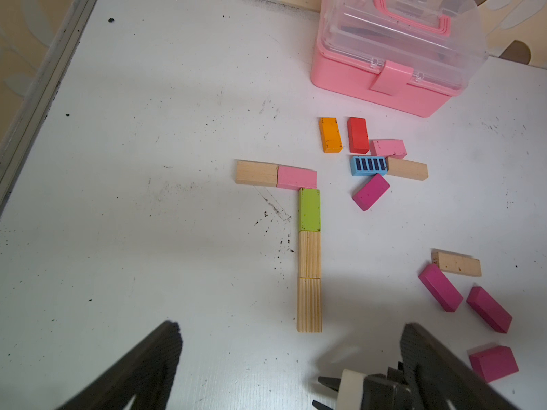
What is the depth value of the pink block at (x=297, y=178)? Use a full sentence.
The distance between the lens and the pink block at (x=297, y=178) is 336 mm.
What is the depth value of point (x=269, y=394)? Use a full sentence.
The distance between the lens and point (x=269, y=394) is 263 mm.
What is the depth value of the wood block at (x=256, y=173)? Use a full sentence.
The distance between the lens and the wood block at (x=256, y=173) is 333 mm.
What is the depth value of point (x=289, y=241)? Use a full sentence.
The distance between the lens and point (x=289, y=241) is 320 mm.
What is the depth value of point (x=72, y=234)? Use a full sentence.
The distance between the lens and point (x=72, y=234) is 296 mm.
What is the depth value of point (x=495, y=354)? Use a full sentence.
The distance between the lens and point (x=495, y=354) is 287 mm.
